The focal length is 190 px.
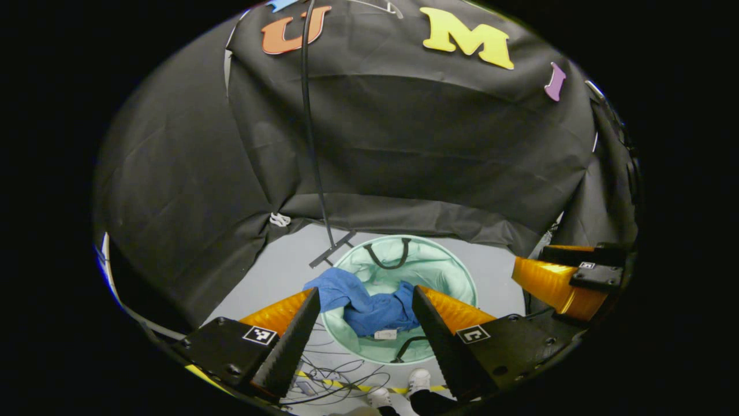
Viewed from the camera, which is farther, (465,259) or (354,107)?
(465,259)

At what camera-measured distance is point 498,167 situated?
1.924ft

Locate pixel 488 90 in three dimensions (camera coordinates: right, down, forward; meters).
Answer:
(0.374, -0.432, 0.363)

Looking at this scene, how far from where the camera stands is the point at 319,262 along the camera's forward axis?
2.738 ft

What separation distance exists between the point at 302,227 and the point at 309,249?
16.5 cm

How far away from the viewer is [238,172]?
2.154 feet

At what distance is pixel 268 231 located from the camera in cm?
91.4

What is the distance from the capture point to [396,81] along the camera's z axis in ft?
1.364

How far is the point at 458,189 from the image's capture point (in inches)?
28.03

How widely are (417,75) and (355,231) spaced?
33.11 inches

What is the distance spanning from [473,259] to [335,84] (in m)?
1.123

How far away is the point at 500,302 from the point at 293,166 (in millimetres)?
1308

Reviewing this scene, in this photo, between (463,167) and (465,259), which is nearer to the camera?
(463,167)

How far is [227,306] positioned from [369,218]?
0.945 metres

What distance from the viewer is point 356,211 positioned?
88.2 cm

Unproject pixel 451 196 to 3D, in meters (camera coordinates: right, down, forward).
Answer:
(0.360, -0.077, 0.745)

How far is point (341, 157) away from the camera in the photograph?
0.664 meters

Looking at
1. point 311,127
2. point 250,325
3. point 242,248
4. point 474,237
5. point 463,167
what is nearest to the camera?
point 250,325

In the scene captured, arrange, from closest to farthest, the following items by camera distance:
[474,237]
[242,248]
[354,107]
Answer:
1. [354,107]
2. [242,248]
3. [474,237]

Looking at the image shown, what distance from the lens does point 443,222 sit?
89.0 centimetres

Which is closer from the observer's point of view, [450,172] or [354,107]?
[354,107]

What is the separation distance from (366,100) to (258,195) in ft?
2.326

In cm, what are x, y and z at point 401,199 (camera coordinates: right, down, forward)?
(14.4, -6.1, 81.1)
